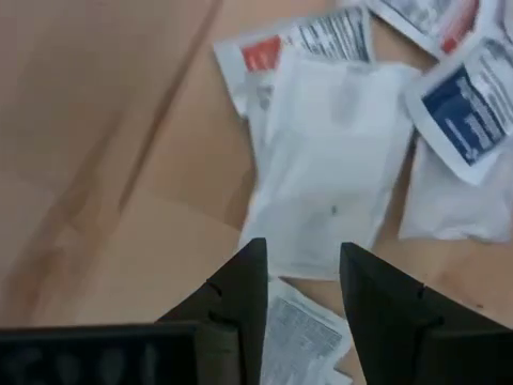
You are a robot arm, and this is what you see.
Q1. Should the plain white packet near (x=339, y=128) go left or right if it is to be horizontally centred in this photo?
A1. left

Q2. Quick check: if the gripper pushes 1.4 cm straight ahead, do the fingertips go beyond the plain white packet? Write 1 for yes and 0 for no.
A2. 0

